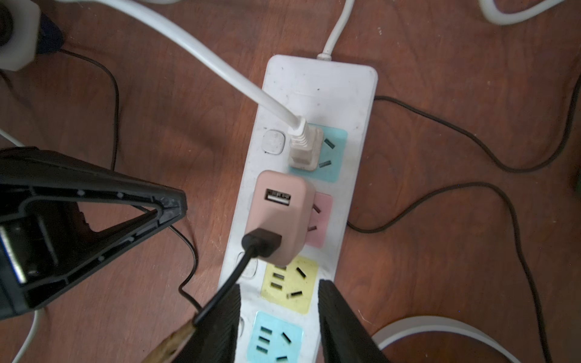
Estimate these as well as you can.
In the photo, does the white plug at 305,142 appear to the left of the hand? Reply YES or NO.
NO.
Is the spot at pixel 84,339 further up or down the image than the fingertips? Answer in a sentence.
The spot at pixel 84,339 is further down in the image.
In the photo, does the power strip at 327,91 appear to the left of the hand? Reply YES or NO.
NO.
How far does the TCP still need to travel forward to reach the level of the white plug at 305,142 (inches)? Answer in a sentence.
To be level with the white plug at 305,142, the gripper must still advance 1.8 inches.
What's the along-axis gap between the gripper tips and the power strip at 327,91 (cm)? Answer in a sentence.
Measured along the approach axis, the fingertips are short of the power strip at 327,91 by 8.5 centimetres.
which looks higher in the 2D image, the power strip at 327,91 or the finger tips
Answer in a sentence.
The power strip at 327,91 is higher in the 2D image.
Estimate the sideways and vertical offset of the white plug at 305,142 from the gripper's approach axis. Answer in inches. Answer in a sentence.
The sideways and vertical offset from the gripper's axis to the white plug at 305,142 is 0.4 inches right and 2.2 inches up.
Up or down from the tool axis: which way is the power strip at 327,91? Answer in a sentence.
In the tool frame, the vertical direction toward the power strip at 327,91 is up.
